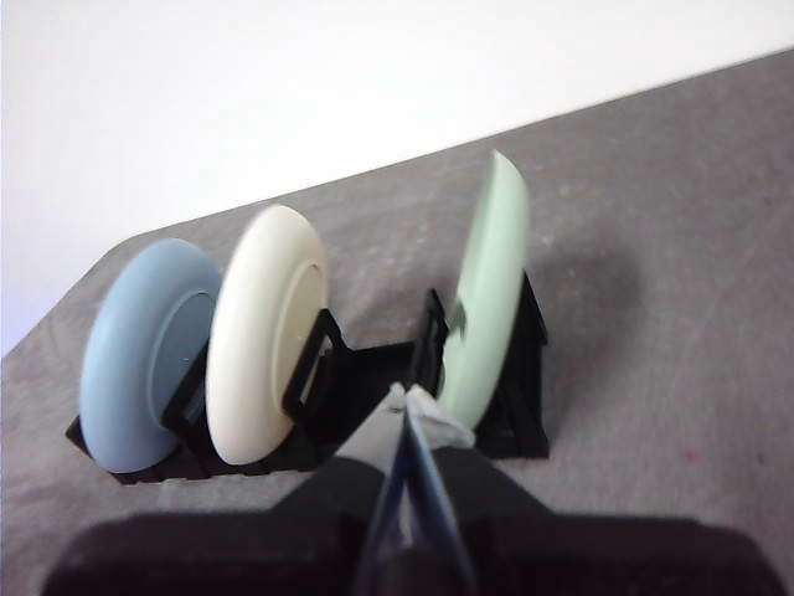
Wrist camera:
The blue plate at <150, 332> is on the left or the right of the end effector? left
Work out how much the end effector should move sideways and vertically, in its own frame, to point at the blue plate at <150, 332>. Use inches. left by 7.6 / down by 4.2
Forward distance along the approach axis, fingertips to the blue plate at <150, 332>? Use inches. 10.6
